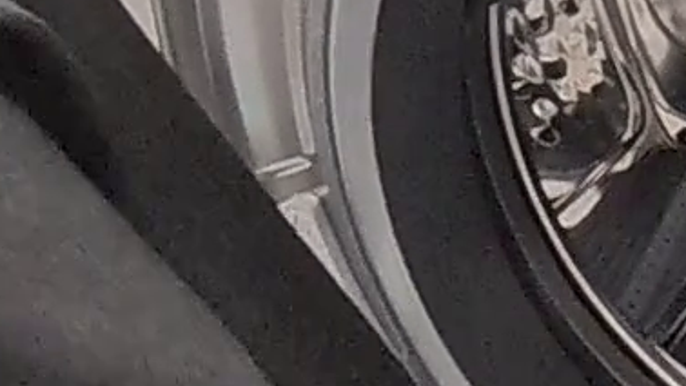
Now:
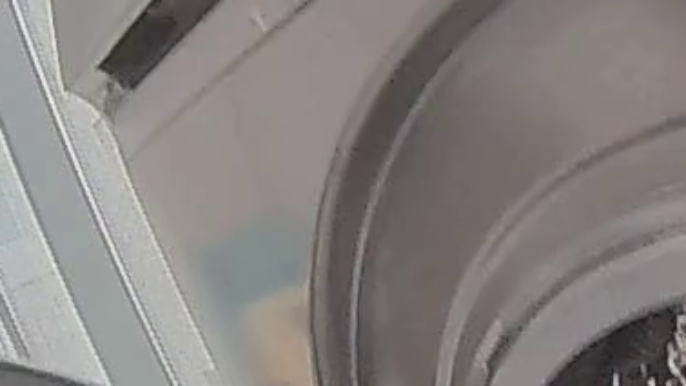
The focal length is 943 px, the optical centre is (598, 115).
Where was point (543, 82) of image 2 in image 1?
out of view
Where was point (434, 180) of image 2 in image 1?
out of view
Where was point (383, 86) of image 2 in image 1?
out of view
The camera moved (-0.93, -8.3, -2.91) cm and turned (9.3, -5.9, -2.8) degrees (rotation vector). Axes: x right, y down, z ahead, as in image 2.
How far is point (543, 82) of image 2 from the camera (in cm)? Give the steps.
In image 1: out of view, so can't triangulate
Estimated depth ≈ 23.2 cm
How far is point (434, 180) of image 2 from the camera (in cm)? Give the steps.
In image 1: out of view, so can't triangulate
Estimated depth ≈ 27.0 cm
